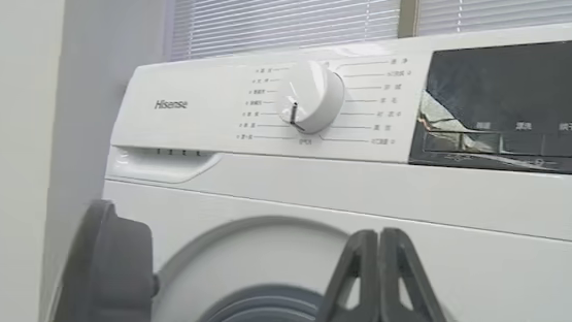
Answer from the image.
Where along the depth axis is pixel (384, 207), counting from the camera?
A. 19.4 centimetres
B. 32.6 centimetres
B.
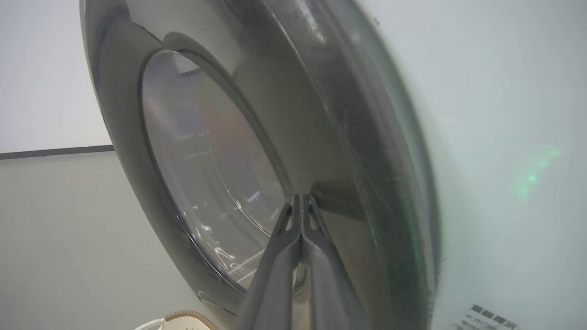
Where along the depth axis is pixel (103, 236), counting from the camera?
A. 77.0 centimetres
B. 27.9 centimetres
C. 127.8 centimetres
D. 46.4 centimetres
A.
